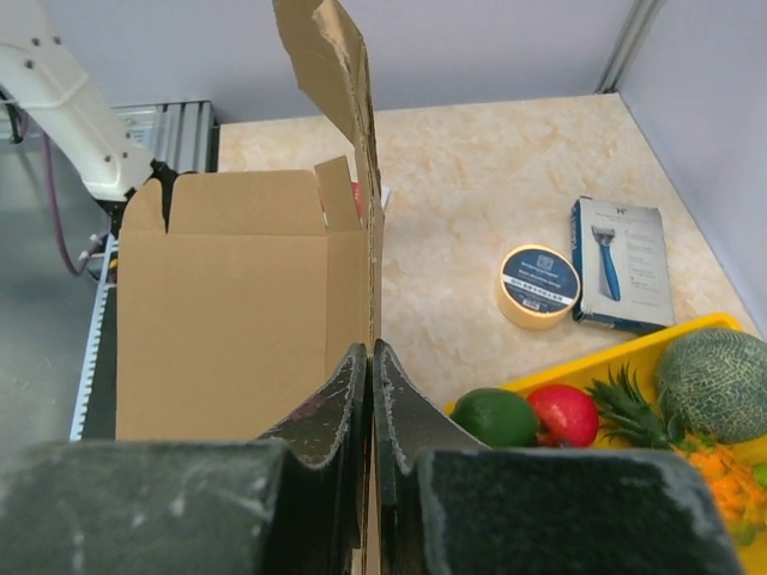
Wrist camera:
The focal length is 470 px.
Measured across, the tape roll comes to 97 millimeters.
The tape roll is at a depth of 590 millimeters.
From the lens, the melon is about 458 millimeters away.
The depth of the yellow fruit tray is 527 millimeters.
